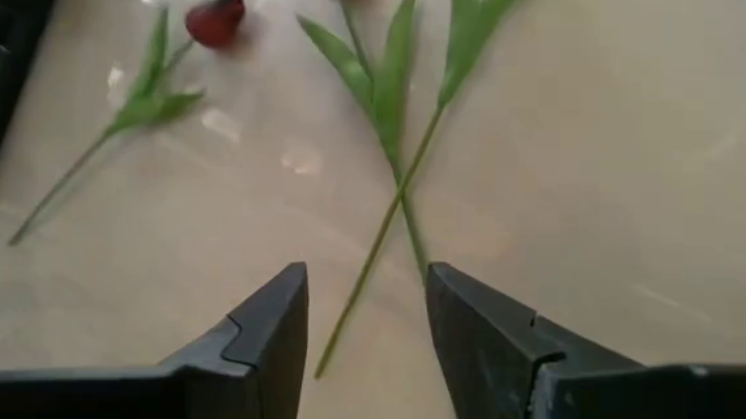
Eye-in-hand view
Input: Next: overall length of the maroon tulip at (213, 18). I need it in centimetres. Reply in plain English.
Output: In real life, the maroon tulip at (213, 18) is about 4.4 centimeters long.
Input: Estimate the camera's range to the leaf at (396, 65). I need it in centimetres. Reply in plain English.
Output: The picture puts the leaf at (396, 65) at a depth of 25.5 centimeters.
Input: Depth of the maroon tulip at (213, 18) from the viewer? I need it in centimetres. Reply in plain English.
Output: The depth at the maroon tulip at (213, 18) is 30.2 centimeters.
Input: Give the 3D distance separating the leaf at (396, 65) and the maroon tulip at (213, 18). I need it in centimetres. Reply in plain English.
Output: Straight-line distance, the leaf at (396, 65) to the maroon tulip at (213, 18): 14.2 centimeters.
